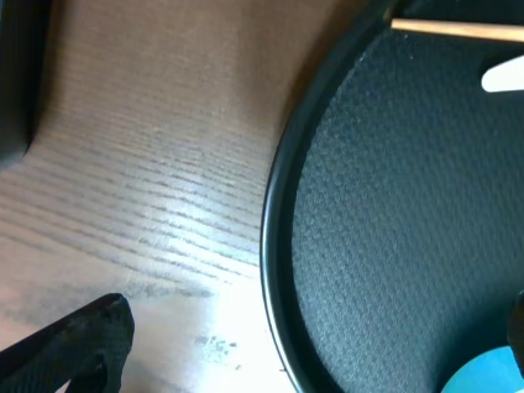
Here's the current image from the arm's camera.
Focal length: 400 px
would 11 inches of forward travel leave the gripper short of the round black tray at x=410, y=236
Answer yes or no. No
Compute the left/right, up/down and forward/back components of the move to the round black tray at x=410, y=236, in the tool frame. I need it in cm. 5.1 right, 6.2 down and 11.8 forward
